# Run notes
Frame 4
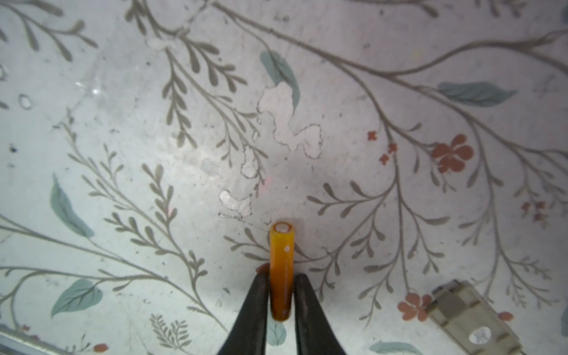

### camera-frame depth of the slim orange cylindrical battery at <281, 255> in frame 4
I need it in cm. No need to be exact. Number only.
8

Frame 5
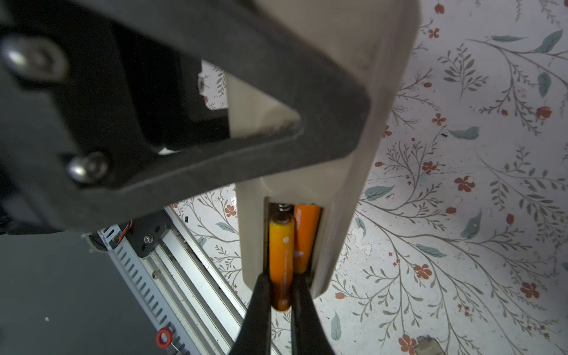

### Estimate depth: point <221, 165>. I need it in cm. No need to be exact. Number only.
5

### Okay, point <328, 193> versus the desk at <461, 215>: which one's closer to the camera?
point <328, 193>

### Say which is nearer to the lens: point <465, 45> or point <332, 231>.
point <332, 231>

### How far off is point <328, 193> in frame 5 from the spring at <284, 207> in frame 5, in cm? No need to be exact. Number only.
2

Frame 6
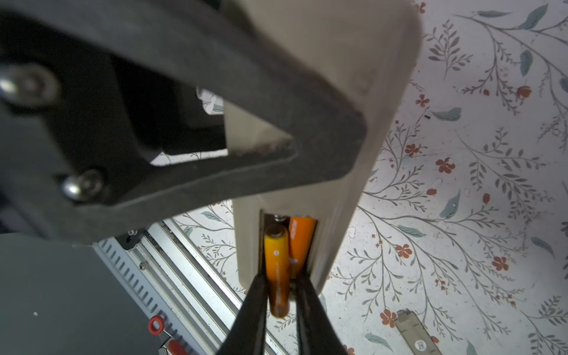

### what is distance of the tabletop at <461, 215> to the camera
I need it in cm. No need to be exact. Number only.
21

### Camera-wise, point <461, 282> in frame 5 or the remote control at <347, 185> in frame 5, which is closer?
remote control at <347, 185> in frame 5

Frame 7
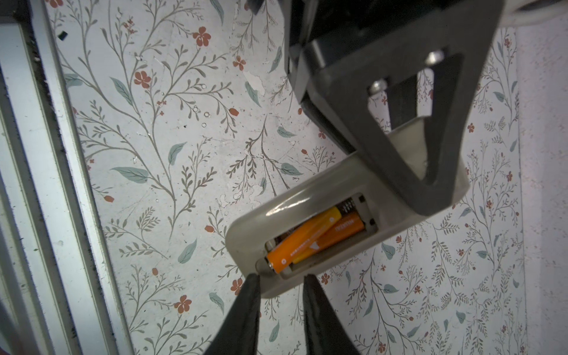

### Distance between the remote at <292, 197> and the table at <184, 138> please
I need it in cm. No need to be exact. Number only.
18

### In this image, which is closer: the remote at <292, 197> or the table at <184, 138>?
remote

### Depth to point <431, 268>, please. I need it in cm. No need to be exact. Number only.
35

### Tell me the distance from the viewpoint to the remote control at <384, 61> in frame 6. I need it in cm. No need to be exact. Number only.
4

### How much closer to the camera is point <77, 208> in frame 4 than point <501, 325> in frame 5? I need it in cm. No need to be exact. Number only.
11

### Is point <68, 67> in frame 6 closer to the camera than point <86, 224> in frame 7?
Yes.

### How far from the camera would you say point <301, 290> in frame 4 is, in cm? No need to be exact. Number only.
8

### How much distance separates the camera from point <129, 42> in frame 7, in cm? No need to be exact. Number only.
20

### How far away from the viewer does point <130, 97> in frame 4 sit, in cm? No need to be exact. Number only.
7

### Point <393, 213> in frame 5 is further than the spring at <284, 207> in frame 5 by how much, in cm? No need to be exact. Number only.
15

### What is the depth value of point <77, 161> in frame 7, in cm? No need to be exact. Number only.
19

